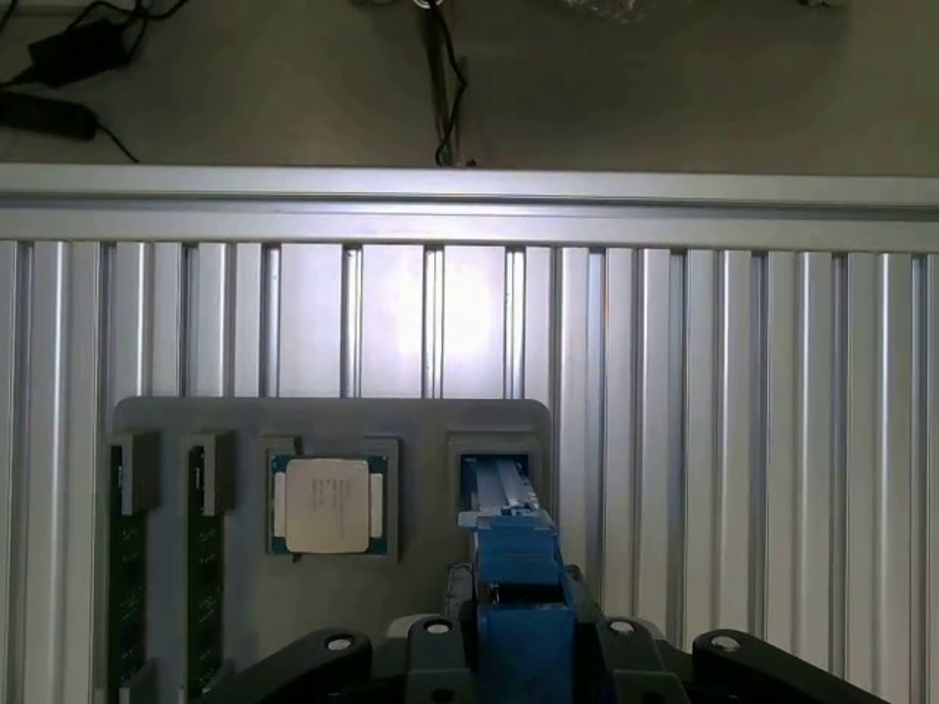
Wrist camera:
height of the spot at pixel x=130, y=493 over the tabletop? Its height is 0.032 m.
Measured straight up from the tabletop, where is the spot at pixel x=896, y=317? Its height is 0.000 m.
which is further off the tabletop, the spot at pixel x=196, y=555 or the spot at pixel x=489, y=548 The spot at pixel x=489, y=548 is higher.
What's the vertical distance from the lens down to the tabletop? It's 0.282 m up.
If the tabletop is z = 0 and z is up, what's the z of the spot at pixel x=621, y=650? It's 0.190 m up.
